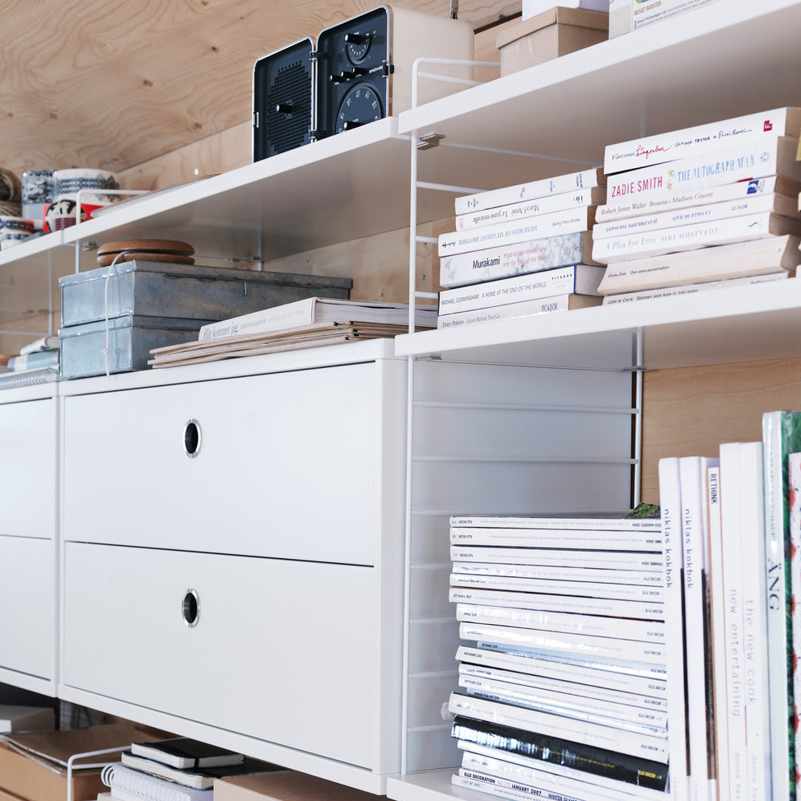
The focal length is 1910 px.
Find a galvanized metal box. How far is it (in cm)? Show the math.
Pixel: (185, 292)
Edges: (61, 296), (351, 283)
Size in the image = √((351 - 61)² + (296 - 283)²) = 290 px
Actual size ≈ 32.1 cm
Distance from the camera = focal length · actual size / size in the image = 1910 · 32.1 / 290 = 211.4 cm
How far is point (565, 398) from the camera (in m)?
1.85
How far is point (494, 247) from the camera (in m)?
1.69
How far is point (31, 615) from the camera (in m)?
2.28
